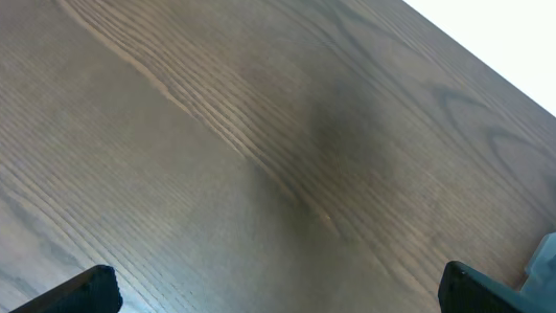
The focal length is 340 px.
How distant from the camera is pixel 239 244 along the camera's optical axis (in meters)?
0.362

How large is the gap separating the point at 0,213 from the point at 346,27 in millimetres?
466

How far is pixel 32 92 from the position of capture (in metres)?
0.366

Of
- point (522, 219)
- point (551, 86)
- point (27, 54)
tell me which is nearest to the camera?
point (27, 54)

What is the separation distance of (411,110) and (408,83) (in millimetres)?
41

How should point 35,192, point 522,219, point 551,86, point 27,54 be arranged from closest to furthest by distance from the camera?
point 35,192 → point 27,54 → point 522,219 → point 551,86

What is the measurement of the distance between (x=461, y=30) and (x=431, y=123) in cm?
16.1

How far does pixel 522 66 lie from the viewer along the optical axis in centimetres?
49.0

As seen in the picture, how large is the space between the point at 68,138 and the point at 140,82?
3.96 inches

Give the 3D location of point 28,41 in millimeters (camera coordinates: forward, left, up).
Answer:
(383, 287, 133)

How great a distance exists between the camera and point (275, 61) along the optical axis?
1.447 feet

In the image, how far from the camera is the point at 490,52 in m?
0.503

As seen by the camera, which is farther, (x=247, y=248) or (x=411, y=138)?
(x=411, y=138)

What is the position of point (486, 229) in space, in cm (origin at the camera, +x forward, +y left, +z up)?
(42.7, -26.2, -9.2)

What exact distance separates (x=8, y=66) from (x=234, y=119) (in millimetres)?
257

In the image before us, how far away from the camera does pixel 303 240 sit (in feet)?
1.238

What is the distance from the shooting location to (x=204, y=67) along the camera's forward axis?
41.8 cm

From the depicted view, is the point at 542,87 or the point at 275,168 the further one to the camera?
the point at 542,87

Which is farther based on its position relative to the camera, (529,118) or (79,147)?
(529,118)

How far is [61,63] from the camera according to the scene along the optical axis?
38.2 cm

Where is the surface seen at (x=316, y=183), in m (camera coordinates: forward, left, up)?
(0.400, -0.045, -0.032)

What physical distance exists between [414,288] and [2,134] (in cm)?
47.9

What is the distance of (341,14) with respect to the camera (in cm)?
48.7
